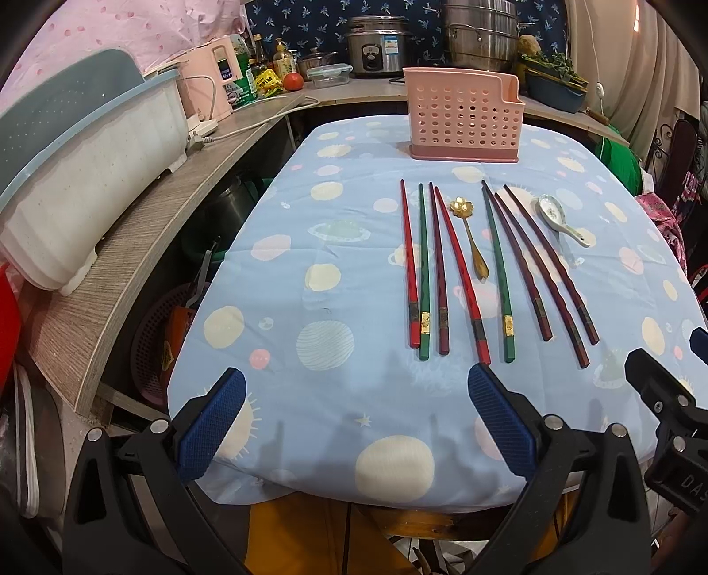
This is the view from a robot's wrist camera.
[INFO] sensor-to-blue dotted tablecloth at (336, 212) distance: 32.0 centimeters.
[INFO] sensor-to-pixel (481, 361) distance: 18.5 centimeters.
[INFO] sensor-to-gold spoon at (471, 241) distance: 26.3 centimeters.
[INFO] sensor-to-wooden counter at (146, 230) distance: 25.8 centimeters.
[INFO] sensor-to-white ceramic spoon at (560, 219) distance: 26.2 centimeters.
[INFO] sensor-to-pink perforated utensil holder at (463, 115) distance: 31.4 centimeters.
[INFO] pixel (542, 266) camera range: 22.5 centimeters.
